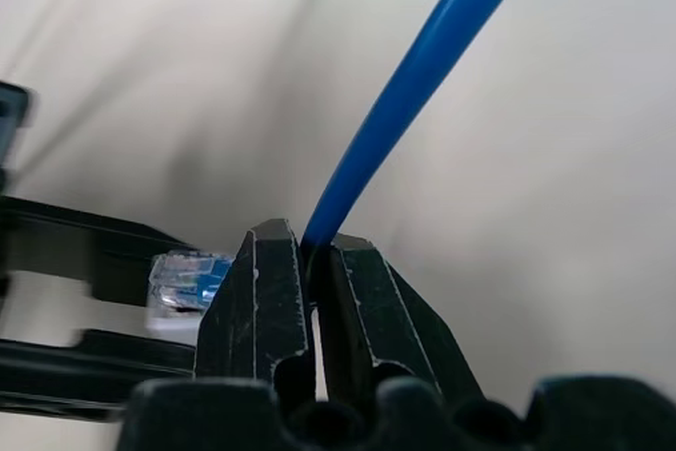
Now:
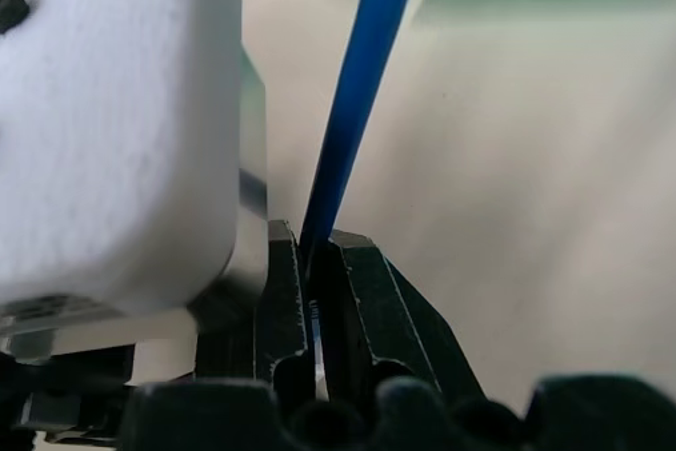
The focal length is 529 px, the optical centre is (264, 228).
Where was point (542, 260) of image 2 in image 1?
[478, 193]
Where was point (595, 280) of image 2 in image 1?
[536, 203]
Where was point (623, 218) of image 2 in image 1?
[556, 134]
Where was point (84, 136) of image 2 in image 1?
out of view
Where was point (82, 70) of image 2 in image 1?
out of view
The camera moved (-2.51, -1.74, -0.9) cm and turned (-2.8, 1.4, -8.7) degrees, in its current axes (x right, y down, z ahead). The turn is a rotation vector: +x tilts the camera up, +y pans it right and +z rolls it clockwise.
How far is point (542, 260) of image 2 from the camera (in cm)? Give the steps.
In image 1: (478, 193)
Lens distortion: small
Without the rotation = (478, 193) rotated by (2.8, -1.4, 8.7) degrees = (468, 199)
Disparity in x = 468 − 542 = -74 px
Pixels from centre = 468 − 264 = 204 px
Depth = (focal length × move right − pixels from centre × move ahead) / disparity = (529 × (-2.51) − 204 × (-0.9)) / (-74) = (-1327.79 − (-183.6)) / (-74) = -1144.19 / (-74) = 15.5 cm
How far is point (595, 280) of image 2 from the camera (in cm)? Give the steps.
In image 1: (536, 203)
Lens distortion: small
Without the rotation = (536, 203) rotated by (2.8, -1.4, 8.7) degrees = (523, 218)
Disparity in x = 523 − 595 = -72 px
Pixels from centre = 523 − 264 = 259 px
Depth = (focal length × move right − pixels from centre × move ahead) / disparity = (529 × (-2.51) − 259 × (-0.9)) / (-72) = (-1327.79 − (-233.1)) / (-72) = -1094.69 / (-72) = 15.2 cm
